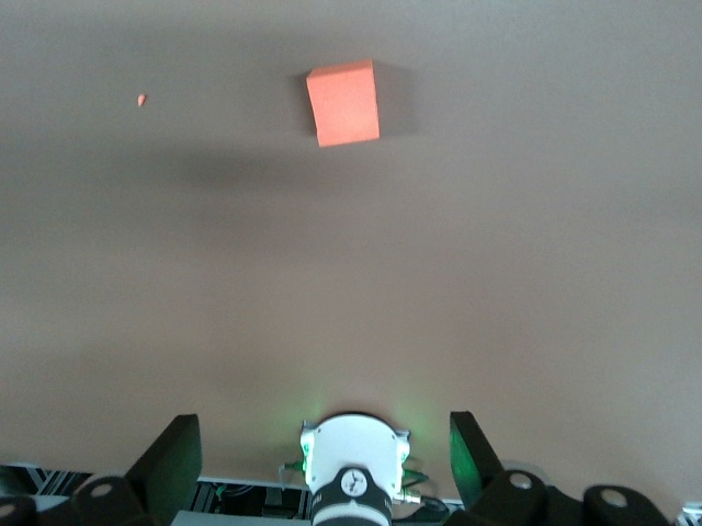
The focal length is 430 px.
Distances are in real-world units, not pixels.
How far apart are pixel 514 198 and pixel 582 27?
177 millimetres

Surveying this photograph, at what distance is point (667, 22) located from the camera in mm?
388

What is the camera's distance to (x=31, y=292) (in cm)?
61.0

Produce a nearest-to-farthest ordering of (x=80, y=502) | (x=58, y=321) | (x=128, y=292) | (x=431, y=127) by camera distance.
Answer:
1. (x=80, y=502)
2. (x=431, y=127)
3. (x=128, y=292)
4. (x=58, y=321)

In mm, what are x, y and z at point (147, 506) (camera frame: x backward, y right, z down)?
(-112, -55, 65)

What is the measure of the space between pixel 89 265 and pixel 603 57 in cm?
66.0

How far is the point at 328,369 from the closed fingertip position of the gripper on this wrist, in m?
0.51

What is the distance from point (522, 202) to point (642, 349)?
1.011ft

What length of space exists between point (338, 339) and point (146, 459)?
51.0 centimetres

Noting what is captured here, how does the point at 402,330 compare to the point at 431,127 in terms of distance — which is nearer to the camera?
the point at 431,127

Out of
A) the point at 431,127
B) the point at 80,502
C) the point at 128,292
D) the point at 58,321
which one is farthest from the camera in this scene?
the point at 58,321

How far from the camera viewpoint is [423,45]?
41.0cm

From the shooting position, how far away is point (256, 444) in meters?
0.78

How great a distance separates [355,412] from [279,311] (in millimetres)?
240

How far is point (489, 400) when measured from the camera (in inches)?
26.64

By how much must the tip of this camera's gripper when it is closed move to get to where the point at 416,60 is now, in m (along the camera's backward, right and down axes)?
(-0.254, 0.073, -0.262)

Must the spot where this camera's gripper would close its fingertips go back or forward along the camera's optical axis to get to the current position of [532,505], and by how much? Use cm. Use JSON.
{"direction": "back", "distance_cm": 6.9}

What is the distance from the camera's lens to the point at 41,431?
800 mm

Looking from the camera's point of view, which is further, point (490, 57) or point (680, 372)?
point (680, 372)

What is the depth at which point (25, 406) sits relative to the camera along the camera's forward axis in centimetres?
76.0

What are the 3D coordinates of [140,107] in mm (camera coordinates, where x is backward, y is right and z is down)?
(-458, -232, -171)

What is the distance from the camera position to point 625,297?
0.55m

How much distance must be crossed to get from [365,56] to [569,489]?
0.84 m

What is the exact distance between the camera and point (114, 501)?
0.10m

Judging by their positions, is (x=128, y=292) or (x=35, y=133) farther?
(x=128, y=292)

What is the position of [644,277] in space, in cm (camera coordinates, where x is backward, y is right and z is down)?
(-53.6, 37.0, 1.7)

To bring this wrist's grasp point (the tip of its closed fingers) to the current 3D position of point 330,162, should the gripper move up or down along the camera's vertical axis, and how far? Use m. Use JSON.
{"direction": "up", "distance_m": 0.175}
